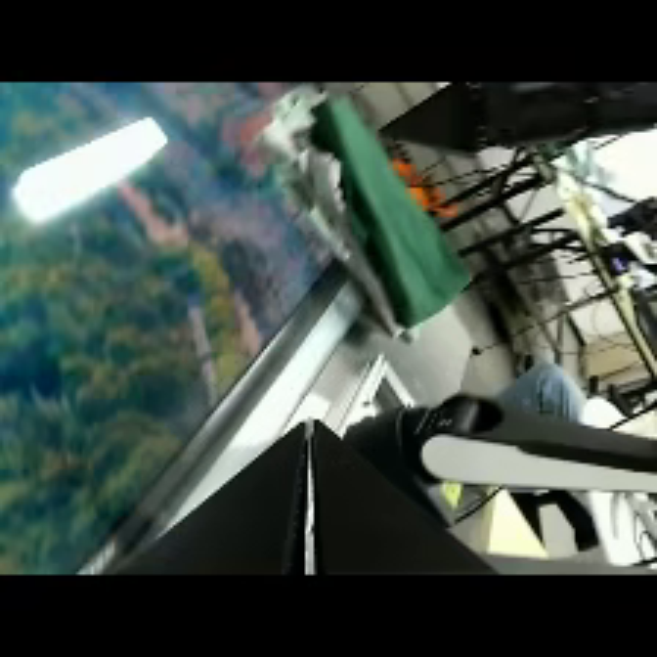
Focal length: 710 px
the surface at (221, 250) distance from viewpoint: 77 centimetres
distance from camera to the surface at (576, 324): 407 centimetres
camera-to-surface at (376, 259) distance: 93 centimetres
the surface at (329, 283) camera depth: 91 centimetres
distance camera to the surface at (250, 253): 81 centimetres
